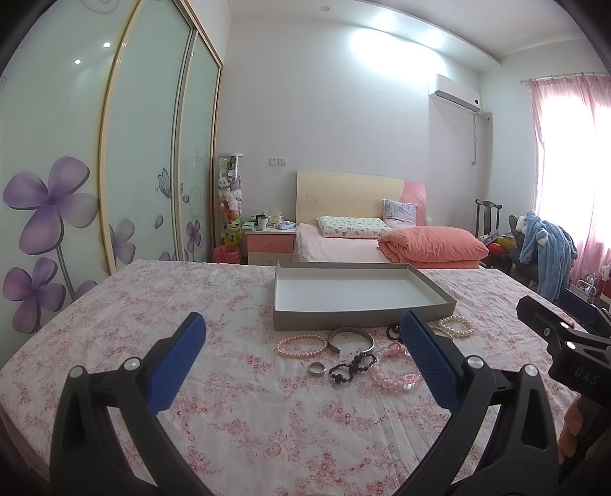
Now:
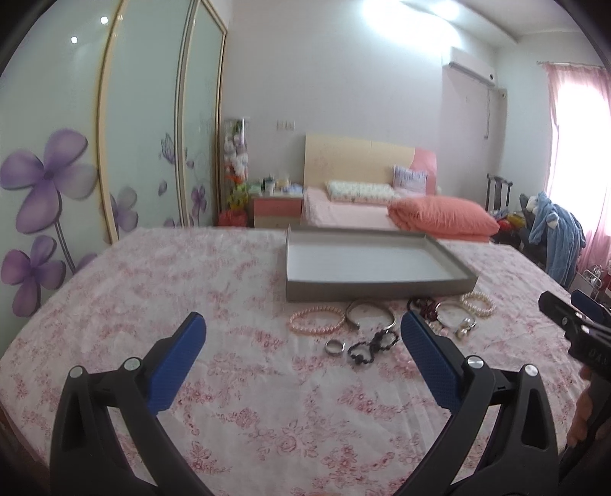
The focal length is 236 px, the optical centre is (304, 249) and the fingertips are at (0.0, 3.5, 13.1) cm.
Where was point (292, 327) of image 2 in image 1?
[279, 352]
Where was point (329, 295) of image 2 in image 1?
[314, 324]
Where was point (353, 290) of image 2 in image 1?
[337, 319]
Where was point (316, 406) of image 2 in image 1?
[299, 418]
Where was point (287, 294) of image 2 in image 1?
[275, 324]
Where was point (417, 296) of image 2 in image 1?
[397, 322]
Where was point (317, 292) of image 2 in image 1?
[302, 321]
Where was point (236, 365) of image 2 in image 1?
[229, 383]
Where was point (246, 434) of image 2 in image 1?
[236, 440]
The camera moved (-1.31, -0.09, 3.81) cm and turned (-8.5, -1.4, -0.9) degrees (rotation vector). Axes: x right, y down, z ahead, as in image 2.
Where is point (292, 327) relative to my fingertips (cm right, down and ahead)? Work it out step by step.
Same point in image 1: (279, 352)
Lens distortion: too large to triangulate
Estimated depth ~ 26.7 cm
Right of the camera ~ -1.4 cm
Down from the camera ~ 9.3 cm
From the fingertips = (right, down, depth) - fingertips = (-1.4, 9.3, 26.7) - (0.0, 3.5, 13.1) = (-1.4, 5.8, 13.6) cm
Between the fingers? no
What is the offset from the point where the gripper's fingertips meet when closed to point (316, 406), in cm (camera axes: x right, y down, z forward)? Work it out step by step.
Same point in image 1: (299, 418)
Lens distortion: too large to triangulate
Estimated depth ~ 17.4 cm
Right of the camera ~ 1.1 cm
Down from the camera ~ 13.9 cm
From the fingertips = (right, down, depth) - fingertips = (1.1, 13.9, 17.4) - (0.0, 3.5, 13.1) = (1.1, 10.4, 4.3) cm
Between the fingers? no
